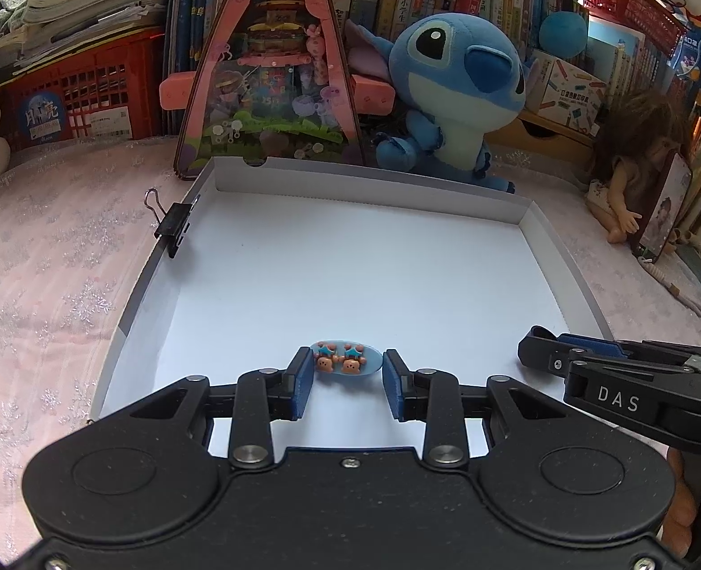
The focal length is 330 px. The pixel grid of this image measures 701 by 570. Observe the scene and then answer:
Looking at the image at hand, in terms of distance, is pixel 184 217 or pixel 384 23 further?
pixel 384 23

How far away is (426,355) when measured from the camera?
0.192 metres

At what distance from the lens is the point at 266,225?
0.244 m

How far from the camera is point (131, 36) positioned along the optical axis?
21.5cm

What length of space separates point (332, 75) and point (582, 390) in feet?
0.923

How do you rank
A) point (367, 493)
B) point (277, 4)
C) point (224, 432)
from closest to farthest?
point (367, 493) < point (224, 432) < point (277, 4)

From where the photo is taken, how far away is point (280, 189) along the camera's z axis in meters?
0.269

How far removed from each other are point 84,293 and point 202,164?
0.158 meters

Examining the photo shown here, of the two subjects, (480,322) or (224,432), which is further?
(480,322)

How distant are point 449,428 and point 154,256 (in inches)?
6.95

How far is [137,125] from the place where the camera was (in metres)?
0.300

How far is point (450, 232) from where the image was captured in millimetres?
276

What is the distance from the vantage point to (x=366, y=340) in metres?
0.192

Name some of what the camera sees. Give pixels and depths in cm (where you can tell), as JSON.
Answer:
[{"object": "pink triangular toy house", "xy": [268, 84], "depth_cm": 24.5}, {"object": "blue plush toy", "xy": [456, 92], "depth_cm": 24.7}, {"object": "black binder clip", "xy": [174, 222], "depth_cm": 18.4}, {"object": "white shallow cardboard tray", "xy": [527, 220], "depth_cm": 29.0}, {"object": "red crate", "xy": [79, 92]}]

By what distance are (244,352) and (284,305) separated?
4.0cm

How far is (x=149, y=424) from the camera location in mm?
62

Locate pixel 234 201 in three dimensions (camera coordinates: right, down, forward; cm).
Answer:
(-9.5, -6.8, 25.6)

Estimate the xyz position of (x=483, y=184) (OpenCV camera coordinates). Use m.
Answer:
(0.136, -0.101, 0.311)
